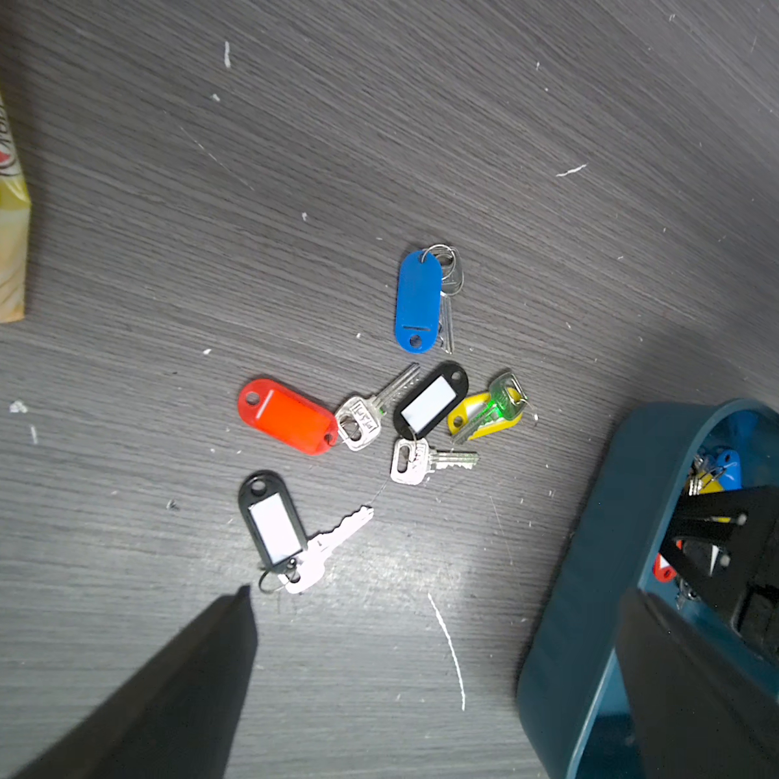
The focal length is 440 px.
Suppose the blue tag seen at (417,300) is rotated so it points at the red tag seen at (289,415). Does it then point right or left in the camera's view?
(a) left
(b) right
(a) left
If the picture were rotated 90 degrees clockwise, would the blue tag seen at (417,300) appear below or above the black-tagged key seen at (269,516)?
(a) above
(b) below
(b) below
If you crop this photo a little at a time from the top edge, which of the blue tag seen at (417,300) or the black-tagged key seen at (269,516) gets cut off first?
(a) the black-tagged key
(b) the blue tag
(b) the blue tag
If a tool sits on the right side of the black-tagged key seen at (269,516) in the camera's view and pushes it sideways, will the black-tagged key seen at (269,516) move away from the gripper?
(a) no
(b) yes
(b) yes
